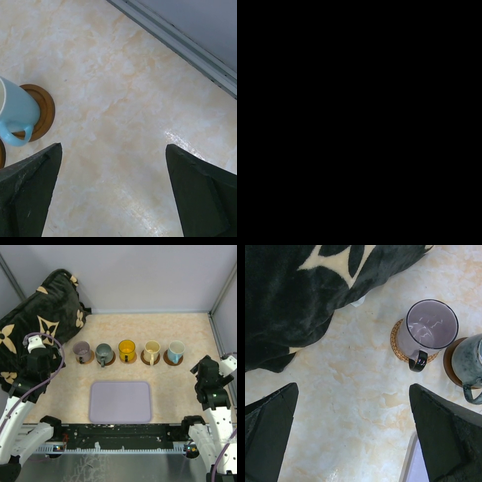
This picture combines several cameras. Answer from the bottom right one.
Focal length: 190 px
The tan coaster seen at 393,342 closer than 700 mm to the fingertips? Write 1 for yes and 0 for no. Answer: 1
